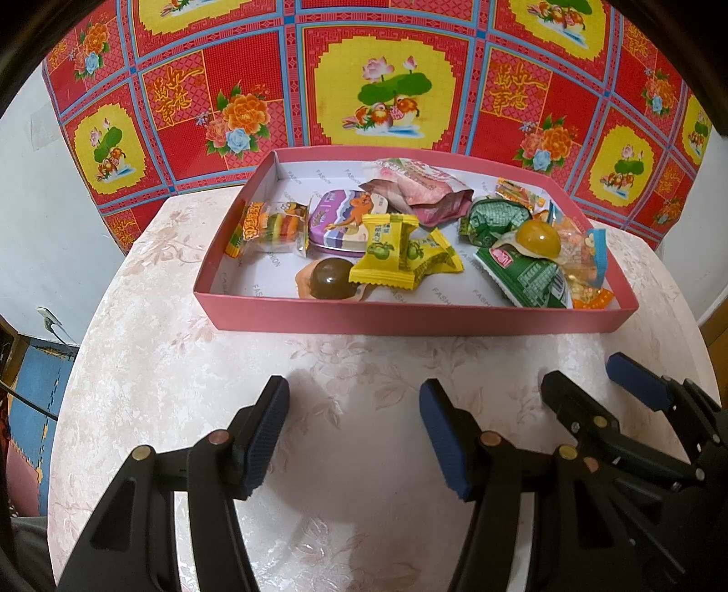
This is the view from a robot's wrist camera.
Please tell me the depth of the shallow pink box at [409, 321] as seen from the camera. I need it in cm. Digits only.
12.8

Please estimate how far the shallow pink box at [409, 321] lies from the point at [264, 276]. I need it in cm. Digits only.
9.3

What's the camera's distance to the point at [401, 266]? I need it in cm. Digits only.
14.0

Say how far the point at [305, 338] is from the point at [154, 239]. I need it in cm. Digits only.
17.1

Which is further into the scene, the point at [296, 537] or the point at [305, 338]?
point at [305, 338]

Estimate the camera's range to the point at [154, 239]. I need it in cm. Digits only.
18.8

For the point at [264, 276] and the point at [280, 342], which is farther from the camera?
point at [264, 276]

